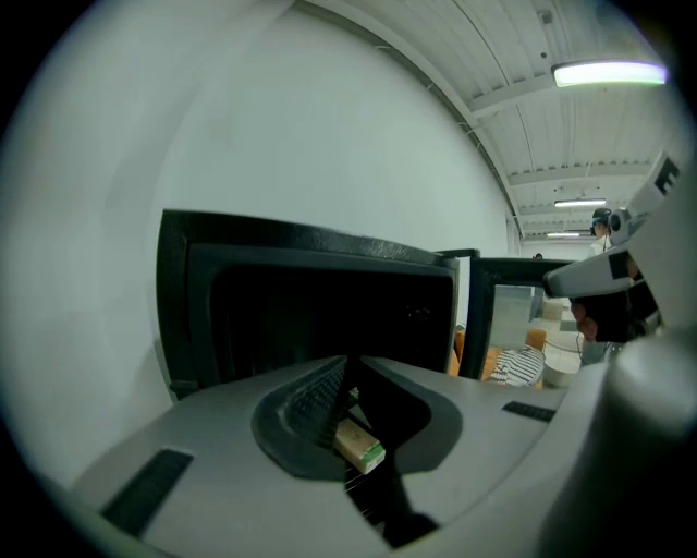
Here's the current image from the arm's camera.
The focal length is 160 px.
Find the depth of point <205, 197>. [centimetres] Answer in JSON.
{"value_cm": 30.2}
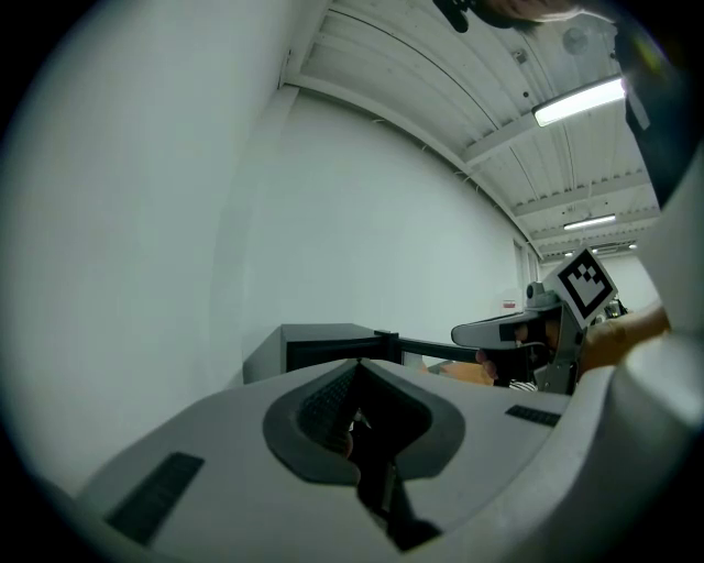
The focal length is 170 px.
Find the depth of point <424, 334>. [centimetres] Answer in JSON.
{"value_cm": 115.4}
